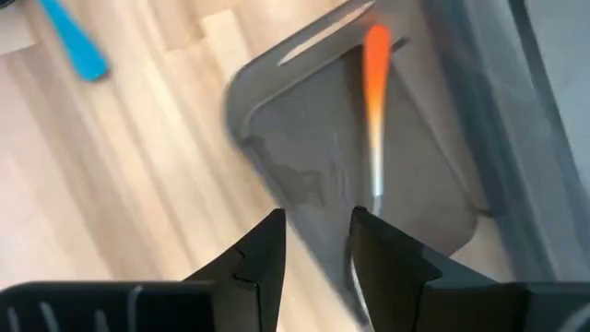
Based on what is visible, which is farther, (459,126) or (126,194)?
(459,126)

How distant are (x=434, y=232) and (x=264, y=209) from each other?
5.32 inches

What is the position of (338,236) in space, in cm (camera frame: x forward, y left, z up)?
(22.0, -3.3, -5.0)

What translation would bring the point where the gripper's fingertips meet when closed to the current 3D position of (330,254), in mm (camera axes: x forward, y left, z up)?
(110, -17, -45)

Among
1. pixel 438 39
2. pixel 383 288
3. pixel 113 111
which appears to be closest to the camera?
pixel 383 288

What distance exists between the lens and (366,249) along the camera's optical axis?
0.291 feet

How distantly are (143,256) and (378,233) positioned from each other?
0.17 m

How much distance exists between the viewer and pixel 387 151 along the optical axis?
0.728 ft

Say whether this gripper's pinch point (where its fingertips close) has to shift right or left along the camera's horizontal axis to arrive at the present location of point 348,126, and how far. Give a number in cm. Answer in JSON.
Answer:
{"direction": "right", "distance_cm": 3.0}

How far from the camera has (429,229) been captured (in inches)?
9.15

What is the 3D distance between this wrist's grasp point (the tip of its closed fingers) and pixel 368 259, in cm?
2.6

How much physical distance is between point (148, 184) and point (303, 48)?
5.51 inches

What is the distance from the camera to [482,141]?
0.716 feet

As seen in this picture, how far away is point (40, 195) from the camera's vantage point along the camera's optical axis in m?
0.19

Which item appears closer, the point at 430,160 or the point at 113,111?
the point at 113,111

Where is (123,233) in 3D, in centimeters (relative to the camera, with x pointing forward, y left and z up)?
(19.6, 11.2, -4.3)

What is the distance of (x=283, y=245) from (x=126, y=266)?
0.16 metres

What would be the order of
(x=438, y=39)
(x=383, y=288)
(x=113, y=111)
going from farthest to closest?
(x=438, y=39), (x=113, y=111), (x=383, y=288)

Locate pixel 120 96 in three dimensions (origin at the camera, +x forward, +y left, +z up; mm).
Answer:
(191, 111, 46)

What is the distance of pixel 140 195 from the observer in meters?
0.20

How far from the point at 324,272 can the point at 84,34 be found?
0.734ft

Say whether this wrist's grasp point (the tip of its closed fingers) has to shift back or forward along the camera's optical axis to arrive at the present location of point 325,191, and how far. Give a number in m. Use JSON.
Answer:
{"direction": "forward", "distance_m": 0.108}

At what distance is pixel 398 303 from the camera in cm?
7.0

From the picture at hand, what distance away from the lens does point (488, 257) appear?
0.776 ft

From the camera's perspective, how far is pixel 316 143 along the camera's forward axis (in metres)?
0.21

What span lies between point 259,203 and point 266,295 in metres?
0.15
